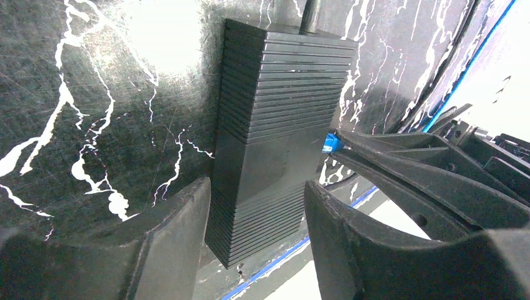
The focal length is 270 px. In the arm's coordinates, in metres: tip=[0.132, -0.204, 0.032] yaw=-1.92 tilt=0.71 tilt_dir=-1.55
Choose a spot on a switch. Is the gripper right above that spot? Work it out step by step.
Switch: pixel (275, 156)
Spot straight below the gripper: (255, 184)
Offset right in the picture: about 0.012 m
Offset up in the picture: about 0.015 m
Picture right, in the arm's axes = (cos(yaw), sin(yaw)) = (cos(-1.92), sin(-1.92)) = (-0.342, -0.940)
Picture up, in the arm's axes = (-sin(yaw), cos(yaw)) = (0.940, -0.342)
Move = offset right * picture right + offset up * picture up = 0.012 * (-0.342, -0.940) + 0.015 * (0.940, -0.342) = (0.010, -0.016) m
New position = tip + move = (0.132, -0.204) + (0.010, -0.016) = (0.142, -0.220) m
Length of the move = sqrt(0.010^2 + (-0.016)^2) = 0.019 m
Lined up (within 0.02 m)? 0.019 < 0.02, so yes
